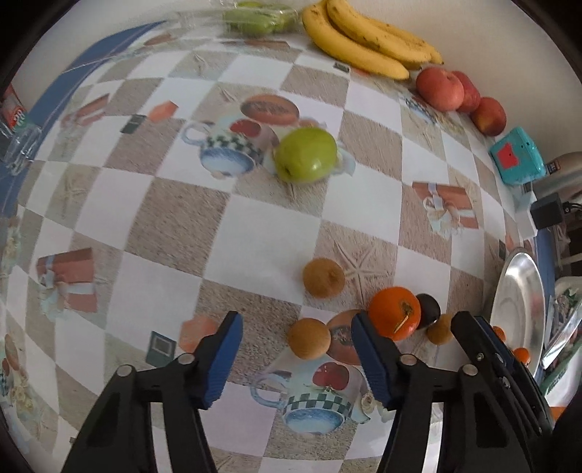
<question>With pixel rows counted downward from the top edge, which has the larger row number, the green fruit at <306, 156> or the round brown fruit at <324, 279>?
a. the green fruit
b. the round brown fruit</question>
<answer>b.</answer>
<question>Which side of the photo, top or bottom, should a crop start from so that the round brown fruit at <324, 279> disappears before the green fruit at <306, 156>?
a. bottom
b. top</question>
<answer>a.</answer>
